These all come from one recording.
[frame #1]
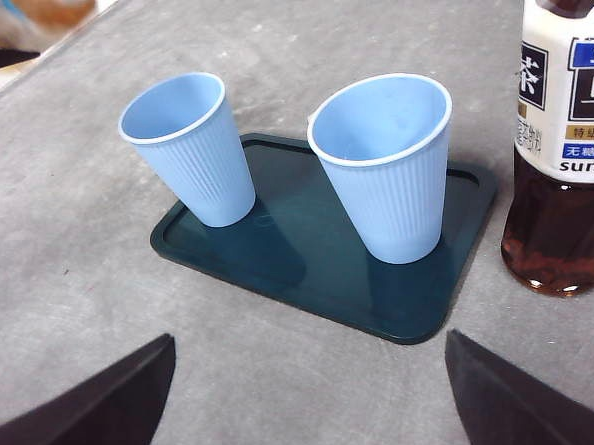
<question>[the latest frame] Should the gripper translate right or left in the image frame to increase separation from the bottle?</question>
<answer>Left</answer>
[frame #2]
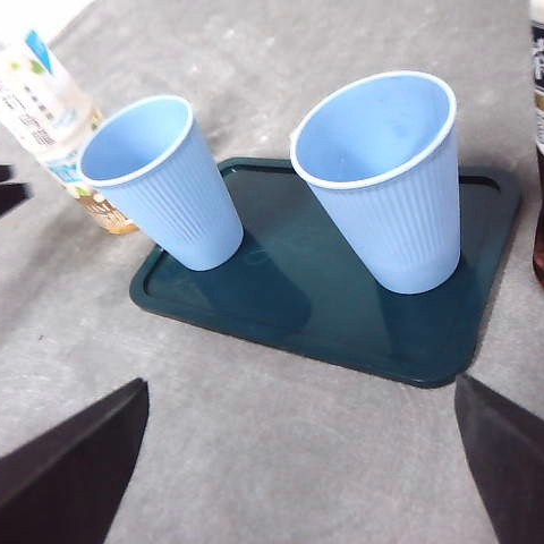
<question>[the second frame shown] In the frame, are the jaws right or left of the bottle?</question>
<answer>Right</answer>
